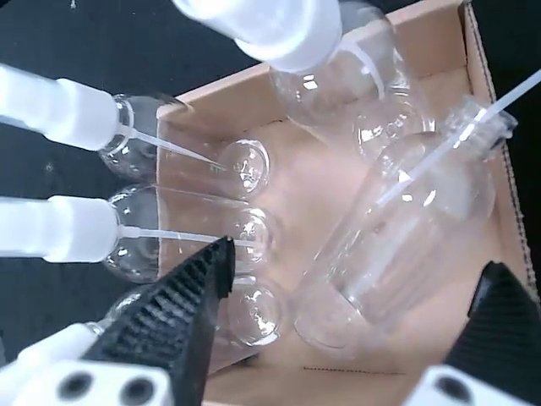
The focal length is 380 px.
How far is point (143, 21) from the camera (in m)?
0.314
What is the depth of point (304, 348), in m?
0.206
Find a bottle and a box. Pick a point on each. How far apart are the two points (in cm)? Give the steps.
Bottle: at (138, 133), depth ≈ 16.0 cm
Box: at (438, 35), depth ≈ 15.2 cm
Offset across the image ≈ 12.7 cm
Depth offset = 16.0 - 15.2 = 0.8 cm
Total distance = sqrt(offset across the image^2 + depth offset^2) = sqrt(12.7^2 + 0.8^2) = 12.7 cm
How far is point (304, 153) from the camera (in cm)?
22.0
